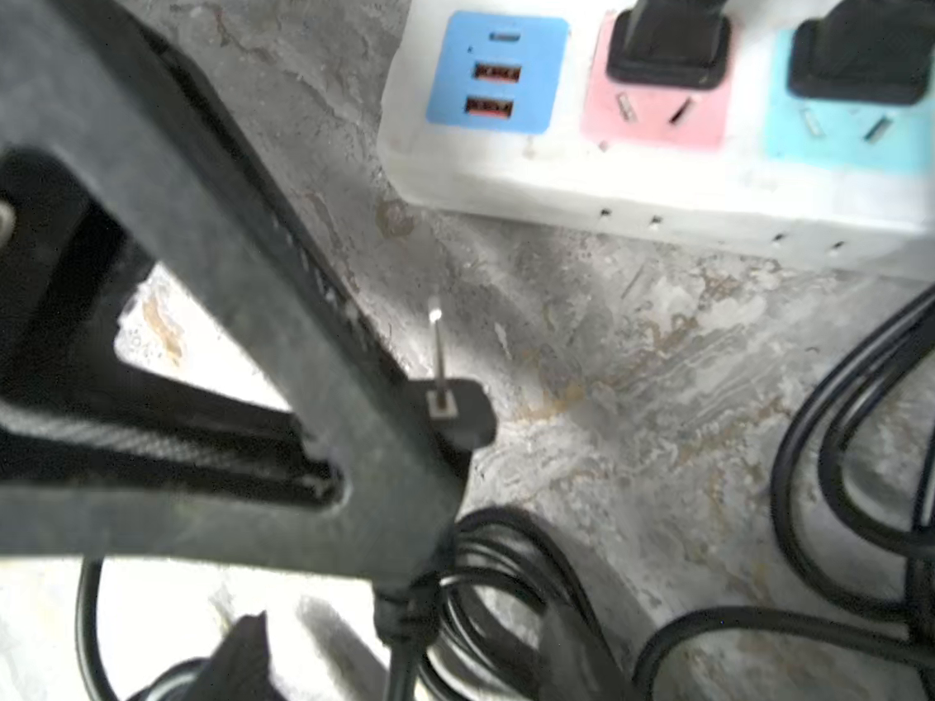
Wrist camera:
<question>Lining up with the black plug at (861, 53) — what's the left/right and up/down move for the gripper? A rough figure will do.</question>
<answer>93 mm to the right, 84 mm up.</answer>
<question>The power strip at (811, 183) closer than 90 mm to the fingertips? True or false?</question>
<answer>False.</answer>
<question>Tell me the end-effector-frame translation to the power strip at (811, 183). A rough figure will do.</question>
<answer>88 mm to the right, 59 mm up, 68 mm forward.</answer>
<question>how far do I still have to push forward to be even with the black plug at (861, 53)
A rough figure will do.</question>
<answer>72 mm.</answer>
